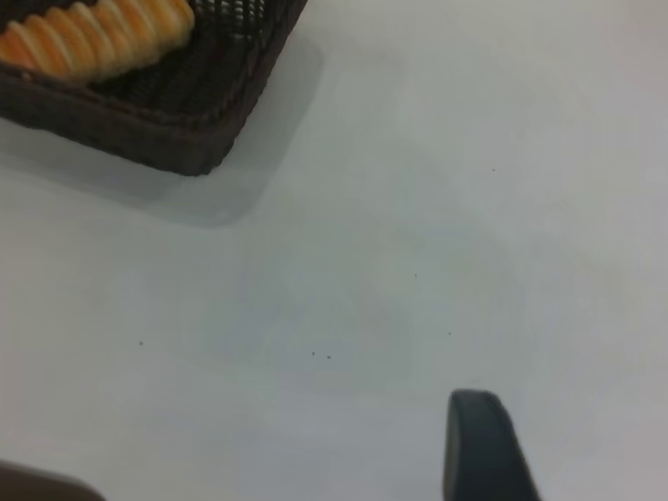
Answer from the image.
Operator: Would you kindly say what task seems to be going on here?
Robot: Possibly picking up or placing bread
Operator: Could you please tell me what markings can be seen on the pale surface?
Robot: Small dark specks
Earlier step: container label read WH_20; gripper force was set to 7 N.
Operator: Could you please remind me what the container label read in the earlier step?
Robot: WH_20
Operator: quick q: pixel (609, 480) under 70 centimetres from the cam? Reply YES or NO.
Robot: YES
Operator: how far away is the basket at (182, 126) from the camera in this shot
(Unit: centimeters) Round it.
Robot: 46 centimetres
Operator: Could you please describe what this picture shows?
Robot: A ridged, golden-brown piece of bread sits in a dark brown basket at the top left of a pale surface, with dark, blurry gripper parts at the bottom edge.
